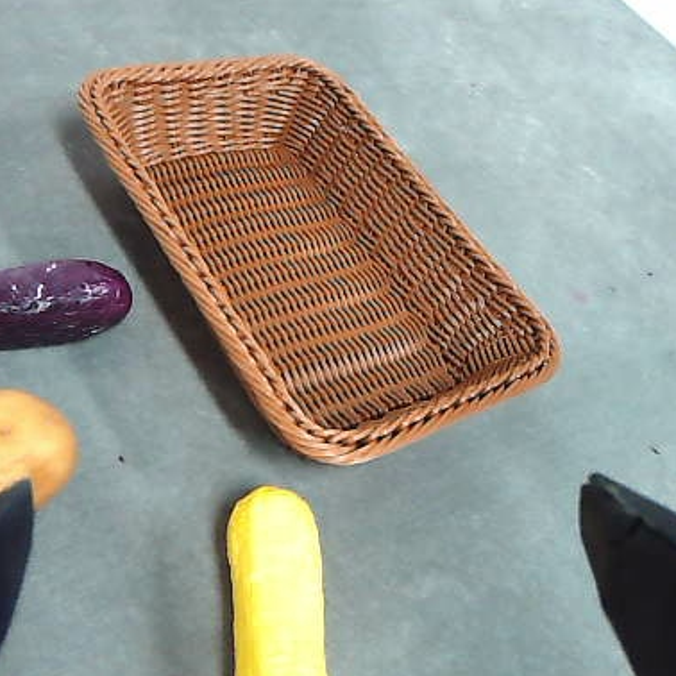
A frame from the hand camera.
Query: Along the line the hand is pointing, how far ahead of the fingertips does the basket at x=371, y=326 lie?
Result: 37.4 centimeters
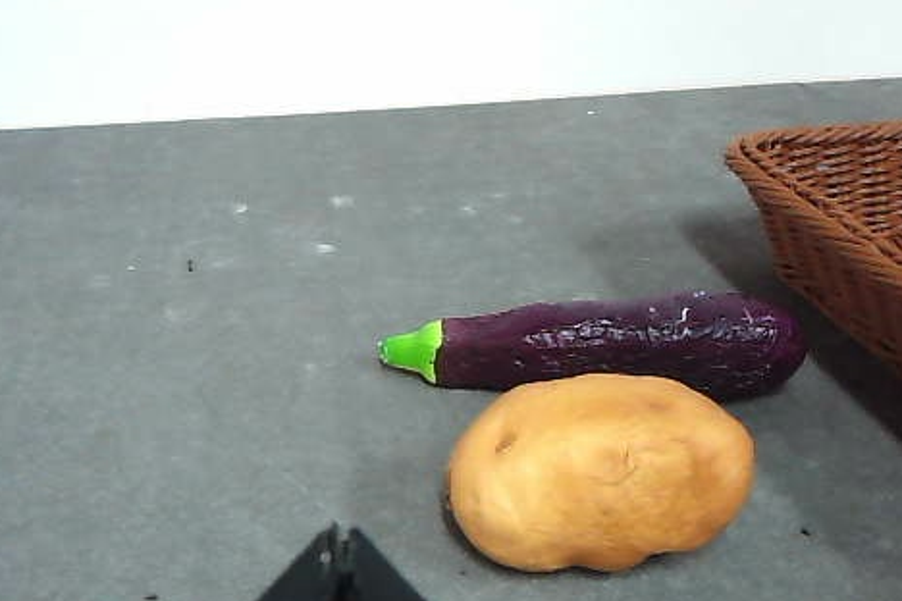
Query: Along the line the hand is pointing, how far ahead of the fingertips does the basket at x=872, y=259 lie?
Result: 21.7 centimeters
